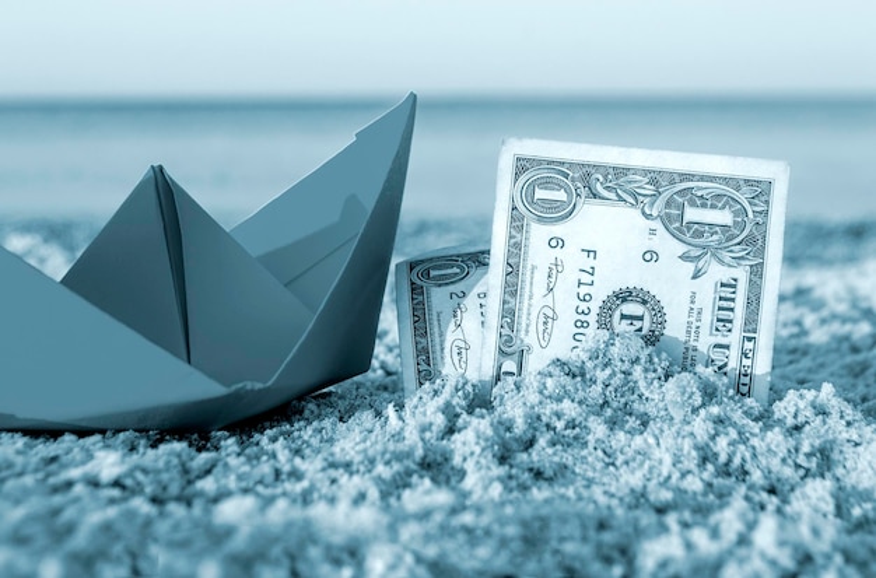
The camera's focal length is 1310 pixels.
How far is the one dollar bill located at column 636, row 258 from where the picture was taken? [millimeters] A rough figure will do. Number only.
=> 302
